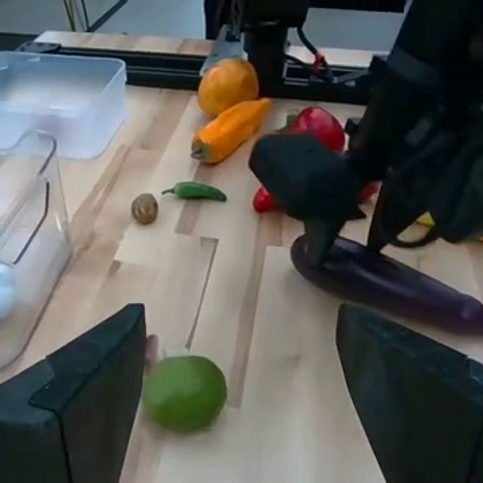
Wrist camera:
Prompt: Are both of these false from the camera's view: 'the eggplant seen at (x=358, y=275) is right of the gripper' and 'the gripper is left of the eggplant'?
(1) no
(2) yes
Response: (1) no

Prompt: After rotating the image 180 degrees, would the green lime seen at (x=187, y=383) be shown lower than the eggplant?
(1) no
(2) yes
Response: (1) no

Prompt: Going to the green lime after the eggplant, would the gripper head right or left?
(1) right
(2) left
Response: (2) left

